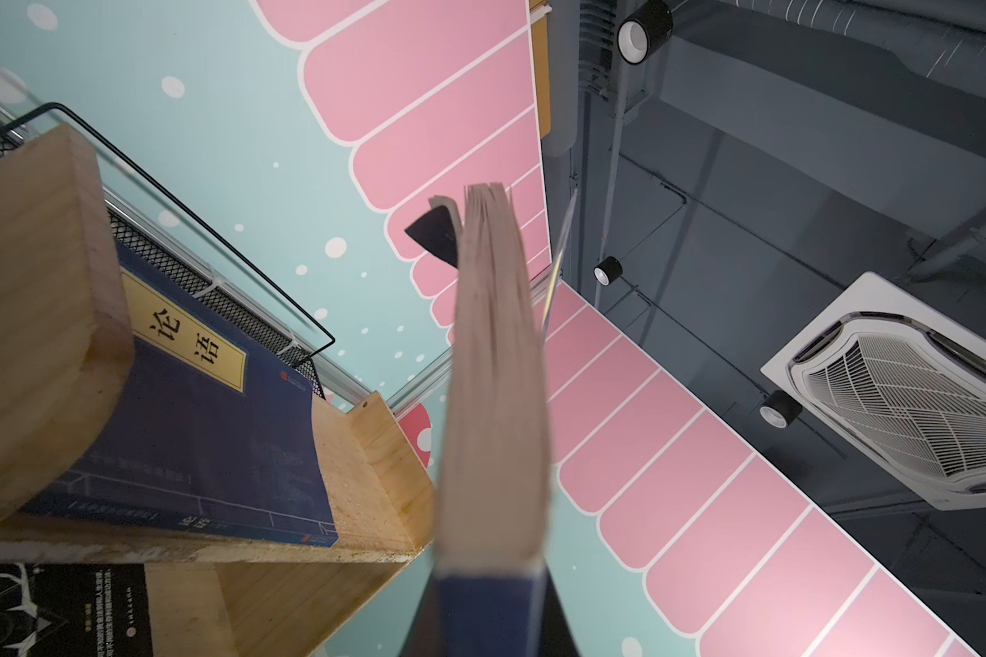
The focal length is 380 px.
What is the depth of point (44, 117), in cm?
29.6
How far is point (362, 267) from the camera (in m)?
0.590
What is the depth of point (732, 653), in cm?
58.4
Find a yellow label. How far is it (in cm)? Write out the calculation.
Pixel: (163, 324)
Opposite edges: (167, 352), (192, 316)
Size in pixels = √((192 - 167)² + (352 - 316)²) = 44 px
True size ≈ 2.5 cm
Distance = focal length × true size / size in pixels = 380 × 2.5 / 44 = 21.6 cm
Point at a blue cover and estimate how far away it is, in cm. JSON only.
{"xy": [202, 457], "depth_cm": 19.6}
